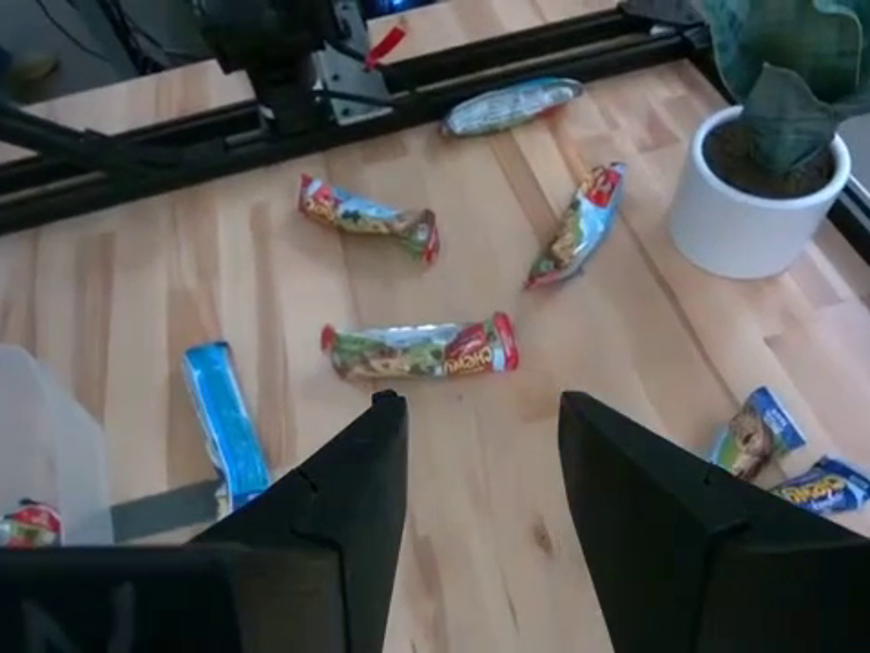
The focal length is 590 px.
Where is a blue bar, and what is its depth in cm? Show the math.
Position in the image: (227, 421)
Endpoints: (204, 433), (252, 422)
Span in the image = sqrt((252 - 204)^2 + (433 - 422)^2) = 49 px
Real span ≈ 2.9 cm
Depth = focal length * real span / span in the image = 590 * 2.9 / 49 = 34.9 cm
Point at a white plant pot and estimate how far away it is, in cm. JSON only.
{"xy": [762, 209], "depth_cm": 35.2}
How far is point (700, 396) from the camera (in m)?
0.367
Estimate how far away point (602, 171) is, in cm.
44.6
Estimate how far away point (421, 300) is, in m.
0.429
